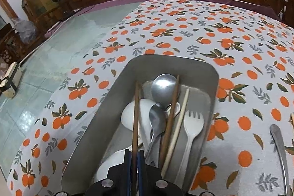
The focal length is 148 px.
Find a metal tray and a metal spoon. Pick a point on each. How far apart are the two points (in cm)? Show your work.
Metal tray: pixel (211, 76), depth ≈ 16.0 cm
Metal spoon: pixel (164, 89), depth ≈ 20.0 cm
Gap across the image ≈ 5.5 cm
Depth gap = 20.0 - 16.0 = 4.0 cm
Total distance = √(gap across the image² + depth gap²) = √(5.5² + 4.0²) = 6.8 cm
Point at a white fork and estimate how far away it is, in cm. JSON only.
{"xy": [192, 121], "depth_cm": 16.3}
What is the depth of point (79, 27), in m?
0.546
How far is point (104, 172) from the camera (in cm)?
16.7
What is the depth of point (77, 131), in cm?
23.4
